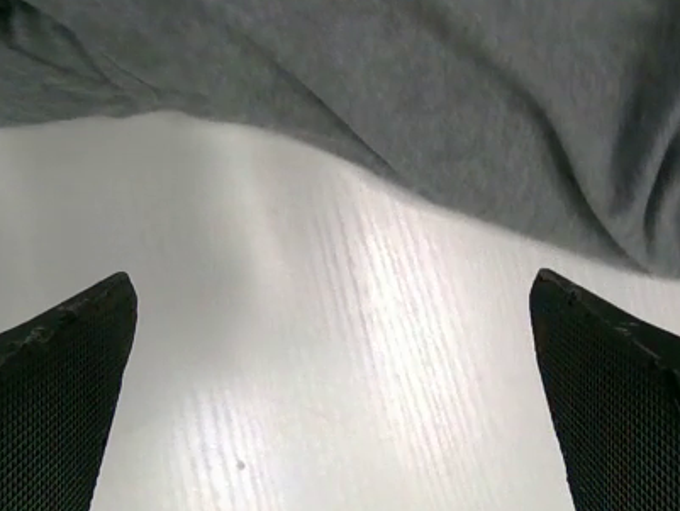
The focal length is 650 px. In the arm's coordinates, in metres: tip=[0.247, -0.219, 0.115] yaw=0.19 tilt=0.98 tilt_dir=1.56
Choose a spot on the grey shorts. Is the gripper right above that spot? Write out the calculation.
Grey shorts: pixel (385, 2)
Where the gripper would land: (241, 286)
Offset right in the image ~ 0.054 m
Offset up in the image ~ 0.109 m
Image right, in the arm's axes = (cos(yaw), sin(yaw)) = (cos(0.19), sin(0.19)) = (0.982, 0.189)
Image up, in the arm's axes = (-sin(yaw), cos(yaw)) = (-0.189, 0.982)
Move = offset right * image right + offset up * image up = 0.054 * (0.982, 0.189) + 0.109 * (-0.189, 0.982) = (0.032, 0.117) m
Goal = tip + move = (0.247, -0.219) + (0.032, 0.117) = (0.279, -0.102) m
Distance to move = sqrt(0.032**2 + 0.117**2) = 0.121 m
Lined up (within 0.02 m)? 0.121 >= 0.02, so no
